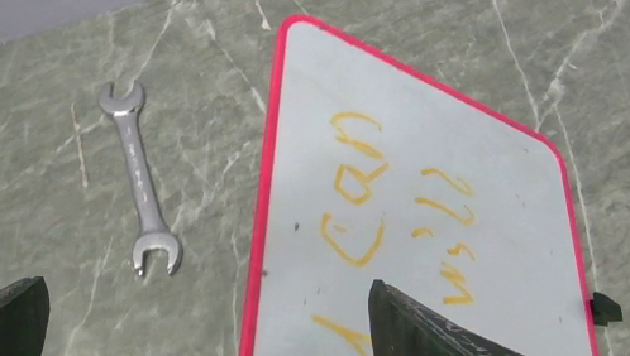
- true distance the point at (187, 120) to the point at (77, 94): 0.13 metres
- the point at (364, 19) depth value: 0.61 metres
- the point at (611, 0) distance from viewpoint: 0.63 metres
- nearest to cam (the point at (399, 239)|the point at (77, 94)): The point at (399, 239)
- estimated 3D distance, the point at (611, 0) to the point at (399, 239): 0.43 metres
